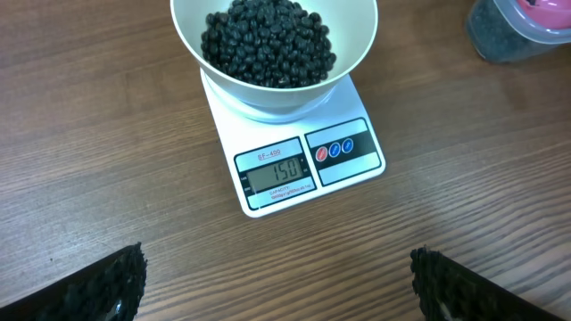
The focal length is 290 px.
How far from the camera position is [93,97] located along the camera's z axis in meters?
0.301

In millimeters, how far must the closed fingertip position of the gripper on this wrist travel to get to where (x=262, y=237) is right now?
189

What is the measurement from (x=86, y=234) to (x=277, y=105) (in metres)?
0.211

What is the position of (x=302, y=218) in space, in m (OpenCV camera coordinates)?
(0.017, 0.057, 0.288)

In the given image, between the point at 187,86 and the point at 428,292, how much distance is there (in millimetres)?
298

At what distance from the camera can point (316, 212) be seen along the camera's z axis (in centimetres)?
29.1

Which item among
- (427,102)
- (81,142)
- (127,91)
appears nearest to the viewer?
(81,142)

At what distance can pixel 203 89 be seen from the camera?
0.317 m

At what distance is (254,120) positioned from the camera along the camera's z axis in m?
0.285

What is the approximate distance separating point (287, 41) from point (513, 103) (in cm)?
29.7

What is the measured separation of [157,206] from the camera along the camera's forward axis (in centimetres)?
27.7

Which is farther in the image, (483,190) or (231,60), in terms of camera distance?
(483,190)

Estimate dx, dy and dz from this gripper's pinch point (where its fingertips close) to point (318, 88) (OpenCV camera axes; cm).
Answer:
(2.6, -8.8, 12.3)

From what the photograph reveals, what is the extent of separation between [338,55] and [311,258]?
20.2cm

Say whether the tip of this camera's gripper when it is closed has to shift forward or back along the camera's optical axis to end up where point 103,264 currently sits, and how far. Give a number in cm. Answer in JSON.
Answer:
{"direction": "back", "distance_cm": 1.8}

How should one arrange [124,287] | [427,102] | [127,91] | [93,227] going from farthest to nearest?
[427,102], [127,91], [93,227], [124,287]

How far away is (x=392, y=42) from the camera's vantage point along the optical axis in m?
0.363

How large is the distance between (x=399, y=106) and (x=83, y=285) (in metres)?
0.337

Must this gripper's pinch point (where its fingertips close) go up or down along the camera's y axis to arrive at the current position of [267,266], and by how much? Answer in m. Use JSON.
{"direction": "down", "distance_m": 0.065}

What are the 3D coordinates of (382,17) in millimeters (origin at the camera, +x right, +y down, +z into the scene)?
(125, -187, 373)

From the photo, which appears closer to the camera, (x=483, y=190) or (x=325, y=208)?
(x=325, y=208)

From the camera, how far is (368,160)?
0.964 feet

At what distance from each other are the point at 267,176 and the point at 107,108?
0.183 m

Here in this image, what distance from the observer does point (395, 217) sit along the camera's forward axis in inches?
11.74

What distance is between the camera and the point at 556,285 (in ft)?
0.971

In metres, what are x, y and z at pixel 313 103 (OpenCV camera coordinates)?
(0.026, -0.055, 0.276)
